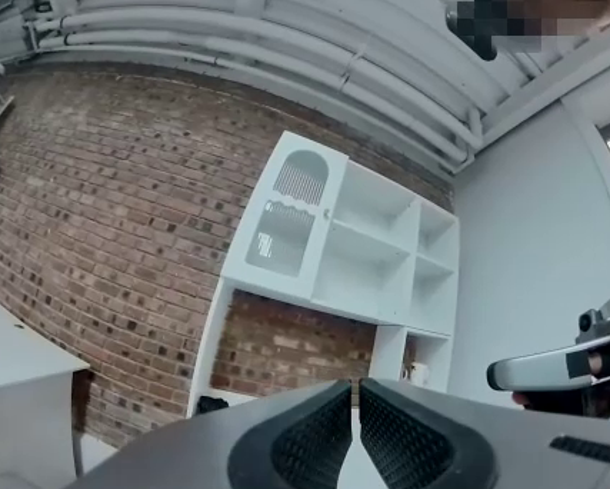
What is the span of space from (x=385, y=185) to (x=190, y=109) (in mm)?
1256

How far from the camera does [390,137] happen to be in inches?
58.59

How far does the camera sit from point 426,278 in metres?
1.033

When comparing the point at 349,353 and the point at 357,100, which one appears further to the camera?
the point at 357,100

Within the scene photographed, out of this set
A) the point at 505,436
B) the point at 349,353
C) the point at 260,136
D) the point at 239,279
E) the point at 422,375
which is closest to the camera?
the point at 505,436

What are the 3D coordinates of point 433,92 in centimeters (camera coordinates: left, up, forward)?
(-89.4, 120.8, 131.3)

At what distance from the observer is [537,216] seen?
77.8cm

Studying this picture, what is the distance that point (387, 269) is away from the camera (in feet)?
3.322

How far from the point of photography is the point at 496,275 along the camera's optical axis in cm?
94.8

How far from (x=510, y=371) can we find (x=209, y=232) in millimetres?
1129

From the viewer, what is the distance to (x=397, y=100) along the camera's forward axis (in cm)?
123.4

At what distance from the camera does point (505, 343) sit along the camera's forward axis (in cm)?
74.0

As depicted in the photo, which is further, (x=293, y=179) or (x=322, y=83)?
(x=322, y=83)

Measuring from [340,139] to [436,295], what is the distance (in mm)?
1175

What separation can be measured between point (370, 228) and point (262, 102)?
111.1cm

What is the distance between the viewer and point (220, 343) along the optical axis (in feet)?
2.903

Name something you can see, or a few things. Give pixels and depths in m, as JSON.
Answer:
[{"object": "door", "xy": [287, 216], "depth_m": 0.790}]

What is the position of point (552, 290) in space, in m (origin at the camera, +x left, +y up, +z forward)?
(-1.161, -0.180, 0.595)
